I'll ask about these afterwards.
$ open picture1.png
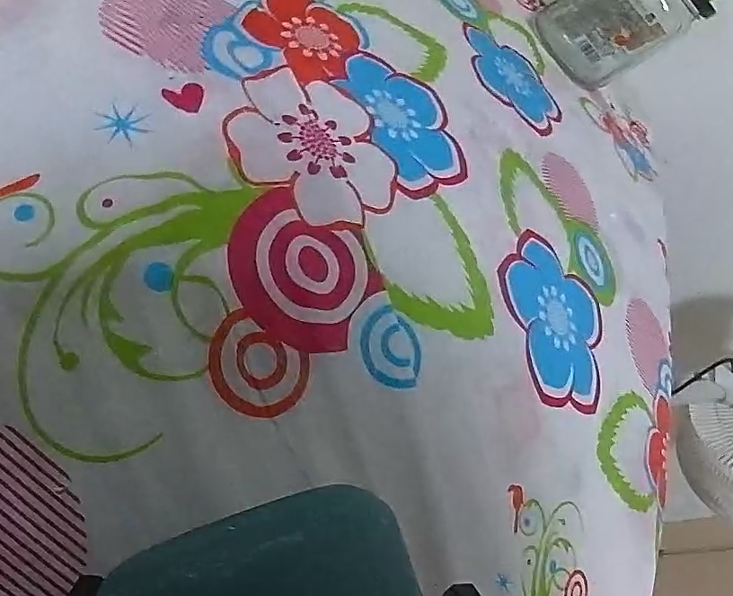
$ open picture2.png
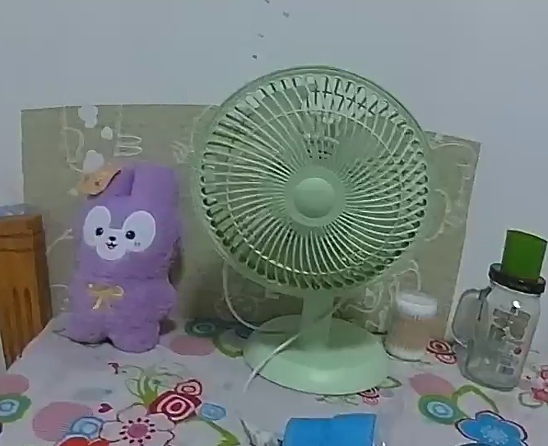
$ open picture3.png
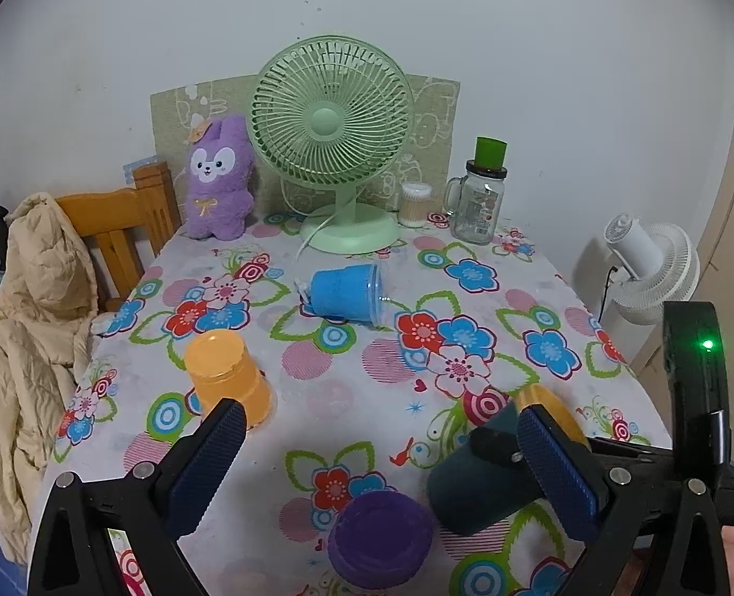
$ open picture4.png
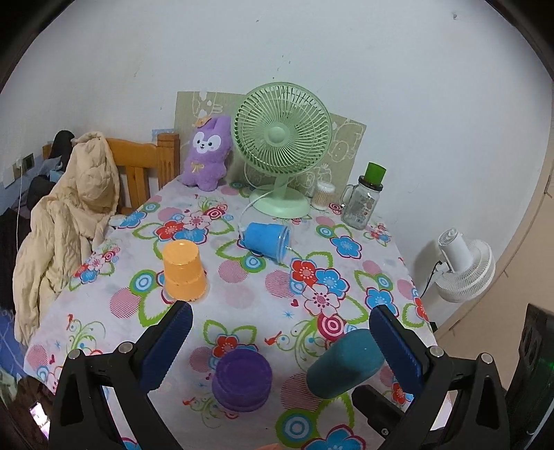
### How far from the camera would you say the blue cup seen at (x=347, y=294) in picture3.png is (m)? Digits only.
0.356

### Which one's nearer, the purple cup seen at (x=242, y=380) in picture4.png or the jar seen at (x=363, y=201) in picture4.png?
purple cup

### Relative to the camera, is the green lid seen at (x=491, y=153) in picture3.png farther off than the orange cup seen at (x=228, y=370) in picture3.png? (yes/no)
yes

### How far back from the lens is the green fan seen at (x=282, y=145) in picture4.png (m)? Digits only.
0.407

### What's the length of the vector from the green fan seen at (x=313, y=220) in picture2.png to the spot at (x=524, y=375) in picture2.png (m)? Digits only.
0.402

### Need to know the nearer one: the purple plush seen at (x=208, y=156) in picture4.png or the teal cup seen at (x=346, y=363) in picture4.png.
teal cup

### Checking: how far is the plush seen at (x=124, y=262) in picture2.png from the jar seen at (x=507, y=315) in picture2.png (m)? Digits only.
0.454

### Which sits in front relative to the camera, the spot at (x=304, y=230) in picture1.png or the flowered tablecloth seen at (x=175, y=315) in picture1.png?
flowered tablecloth seen at (x=175, y=315) in picture1.png

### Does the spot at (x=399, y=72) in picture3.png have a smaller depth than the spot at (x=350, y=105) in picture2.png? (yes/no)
yes

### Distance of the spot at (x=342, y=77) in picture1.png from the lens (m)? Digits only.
0.227

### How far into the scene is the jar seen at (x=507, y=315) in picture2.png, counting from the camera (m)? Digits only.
0.554

